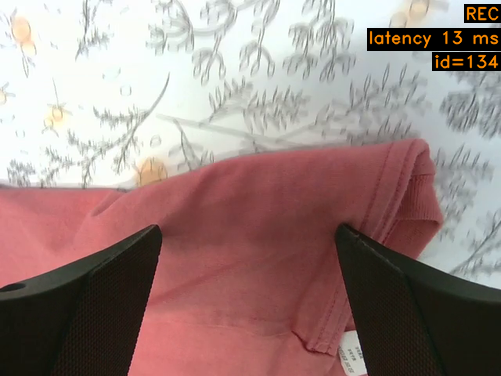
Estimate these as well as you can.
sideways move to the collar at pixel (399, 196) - 64 mm to the right
